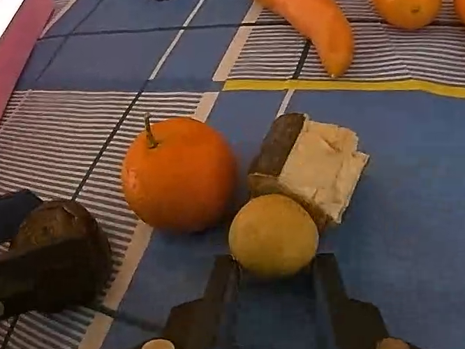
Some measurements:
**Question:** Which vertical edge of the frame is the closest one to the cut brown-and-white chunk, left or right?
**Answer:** Right.

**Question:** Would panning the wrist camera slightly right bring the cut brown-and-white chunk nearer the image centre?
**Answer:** Yes.

